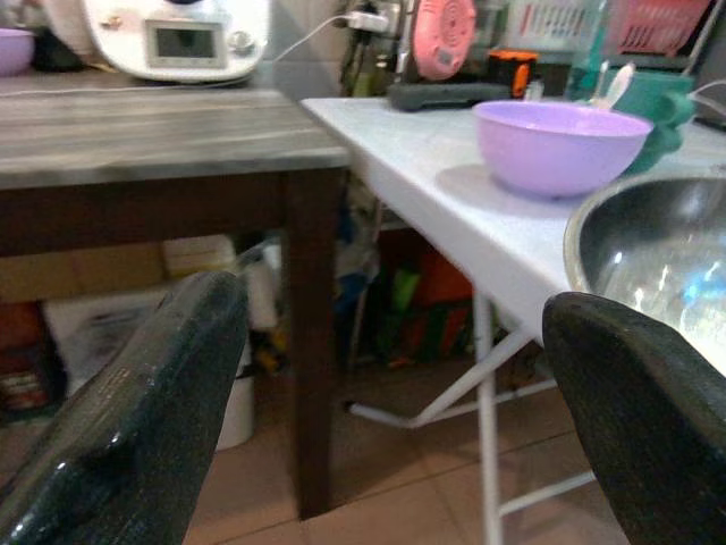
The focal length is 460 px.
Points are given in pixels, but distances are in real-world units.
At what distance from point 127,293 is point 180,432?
3.184 feet

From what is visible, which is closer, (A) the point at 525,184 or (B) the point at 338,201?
(A) the point at 525,184

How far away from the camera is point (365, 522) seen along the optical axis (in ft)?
2.80

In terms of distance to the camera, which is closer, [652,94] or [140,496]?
[140,496]

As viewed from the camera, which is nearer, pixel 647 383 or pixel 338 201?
pixel 647 383

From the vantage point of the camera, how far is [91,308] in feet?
2.96

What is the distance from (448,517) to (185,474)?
932mm

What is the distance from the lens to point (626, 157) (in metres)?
0.33

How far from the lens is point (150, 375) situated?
63 millimetres

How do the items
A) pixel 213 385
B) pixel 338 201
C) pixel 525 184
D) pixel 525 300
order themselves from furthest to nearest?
pixel 338 201 → pixel 525 184 → pixel 525 300 → pixel 213 385

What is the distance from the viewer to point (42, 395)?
98.7 cm

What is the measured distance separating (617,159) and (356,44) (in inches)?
31.06

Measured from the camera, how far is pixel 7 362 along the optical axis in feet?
3.02

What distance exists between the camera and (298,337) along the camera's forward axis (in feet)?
2.03

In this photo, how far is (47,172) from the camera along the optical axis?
15.03 inches

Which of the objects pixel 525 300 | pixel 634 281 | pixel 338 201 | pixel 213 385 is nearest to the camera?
pixel 213 385

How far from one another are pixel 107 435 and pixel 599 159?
1.150 ft

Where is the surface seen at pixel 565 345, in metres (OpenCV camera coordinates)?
(0.040, 0.015, 0.093)

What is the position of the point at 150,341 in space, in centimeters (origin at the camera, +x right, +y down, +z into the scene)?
(-3.3, 1.1, 6.9)

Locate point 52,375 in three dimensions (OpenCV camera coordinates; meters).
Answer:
(-0.683, 0.225, 0.983)

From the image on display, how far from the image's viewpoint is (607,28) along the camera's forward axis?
34.25 inches

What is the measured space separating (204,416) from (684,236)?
260 mm

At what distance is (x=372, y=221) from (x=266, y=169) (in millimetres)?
452
